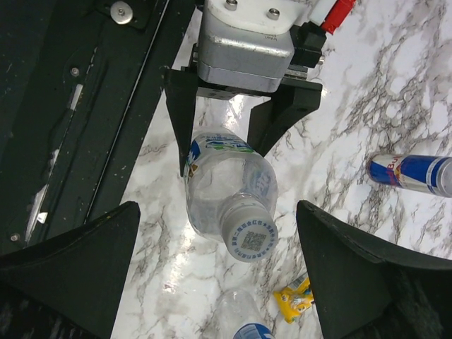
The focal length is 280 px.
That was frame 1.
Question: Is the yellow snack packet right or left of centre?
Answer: Right

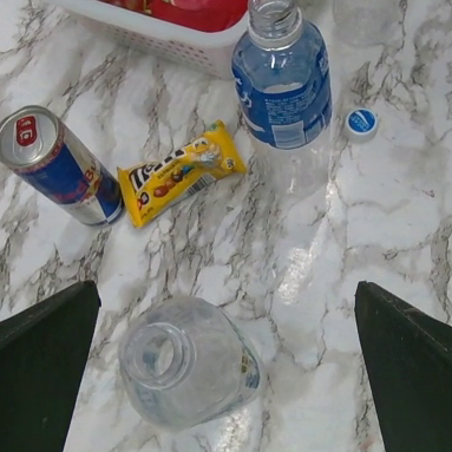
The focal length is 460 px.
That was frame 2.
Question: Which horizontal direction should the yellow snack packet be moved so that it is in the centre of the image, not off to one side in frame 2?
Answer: Right

